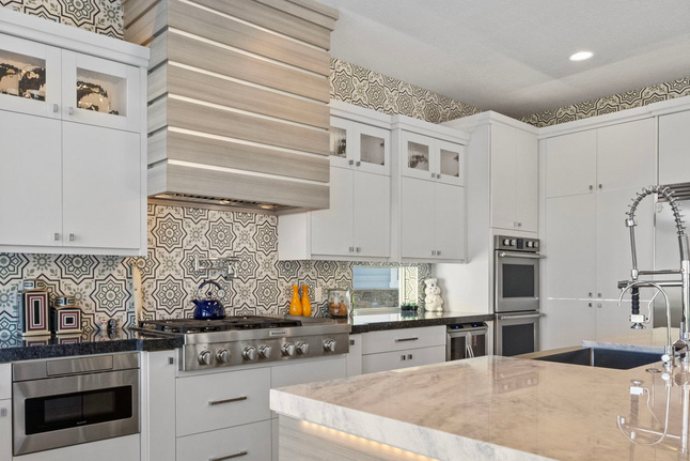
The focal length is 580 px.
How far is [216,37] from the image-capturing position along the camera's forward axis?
10.2 ft

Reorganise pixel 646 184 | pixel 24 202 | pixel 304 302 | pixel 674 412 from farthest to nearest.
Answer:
pixel 646 184 > pixel 304 302 > pixel 24 202 > pixel 674 412

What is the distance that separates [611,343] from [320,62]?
225 centimetres

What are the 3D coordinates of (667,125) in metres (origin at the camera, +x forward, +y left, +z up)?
(4.82, -2.39, 0.76)

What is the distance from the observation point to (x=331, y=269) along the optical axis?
436 centimetres

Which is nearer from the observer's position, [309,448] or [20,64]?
[309,448]

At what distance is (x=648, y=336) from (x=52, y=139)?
3.16 m

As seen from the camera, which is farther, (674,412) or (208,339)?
(208,339)

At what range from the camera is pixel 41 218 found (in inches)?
102

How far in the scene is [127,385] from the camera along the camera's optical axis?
8.40 feet

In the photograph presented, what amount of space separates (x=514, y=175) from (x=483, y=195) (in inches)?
15.6

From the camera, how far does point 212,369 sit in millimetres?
2853

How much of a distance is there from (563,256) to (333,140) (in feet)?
7.86

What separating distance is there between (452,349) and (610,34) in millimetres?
2342

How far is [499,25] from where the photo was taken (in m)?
3.98

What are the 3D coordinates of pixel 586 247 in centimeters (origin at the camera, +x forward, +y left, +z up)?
(506, -196, -16)

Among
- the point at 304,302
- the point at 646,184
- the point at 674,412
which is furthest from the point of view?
the point at 646,184

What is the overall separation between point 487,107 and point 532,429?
500 centimetres

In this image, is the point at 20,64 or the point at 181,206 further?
the point at 181,206

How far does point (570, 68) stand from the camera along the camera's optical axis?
189 inches

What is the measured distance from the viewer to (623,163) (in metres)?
4.96

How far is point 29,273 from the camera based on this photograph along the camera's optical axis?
9.10 ft

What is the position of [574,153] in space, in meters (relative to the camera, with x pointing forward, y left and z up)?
(5.22, -1.89, 0.62)
